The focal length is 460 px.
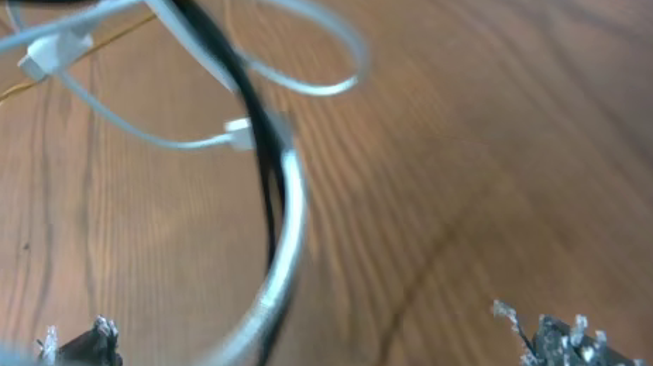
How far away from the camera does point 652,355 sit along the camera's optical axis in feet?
0.746

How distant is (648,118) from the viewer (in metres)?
0.303

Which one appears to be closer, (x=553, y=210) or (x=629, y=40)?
(x=553, y=210)

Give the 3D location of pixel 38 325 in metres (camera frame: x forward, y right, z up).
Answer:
(0.368, -0.242, -0.120)

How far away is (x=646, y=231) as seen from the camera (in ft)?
0.861

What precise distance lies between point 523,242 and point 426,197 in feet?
0.228

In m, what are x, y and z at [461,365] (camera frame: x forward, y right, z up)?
(0.251, 0.075, -0.101)

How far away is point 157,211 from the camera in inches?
15.69

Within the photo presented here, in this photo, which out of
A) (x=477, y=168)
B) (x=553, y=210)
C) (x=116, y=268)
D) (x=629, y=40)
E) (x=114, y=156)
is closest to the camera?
(x=553, y=210)

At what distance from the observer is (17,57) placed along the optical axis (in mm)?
606

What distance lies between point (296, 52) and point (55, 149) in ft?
0.976

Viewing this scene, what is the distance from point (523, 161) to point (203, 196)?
0.252 metres

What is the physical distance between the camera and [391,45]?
0.424m

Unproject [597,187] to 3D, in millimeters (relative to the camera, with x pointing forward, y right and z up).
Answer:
(286, 166, -3)

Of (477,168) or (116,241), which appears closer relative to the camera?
(477,168)

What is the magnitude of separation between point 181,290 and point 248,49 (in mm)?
273

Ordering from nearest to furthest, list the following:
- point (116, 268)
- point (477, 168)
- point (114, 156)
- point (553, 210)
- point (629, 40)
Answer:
point (553, 210) < point (477, 168) < point (629, 40) < point (116, 268) < point (114, 156)

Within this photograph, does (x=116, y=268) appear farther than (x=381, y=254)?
Yes

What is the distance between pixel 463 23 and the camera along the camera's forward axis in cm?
41.1

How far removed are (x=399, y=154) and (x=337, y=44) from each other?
15.8 cm

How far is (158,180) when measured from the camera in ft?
1.382

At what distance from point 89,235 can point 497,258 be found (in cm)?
34.7

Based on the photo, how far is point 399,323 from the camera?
0.904ft
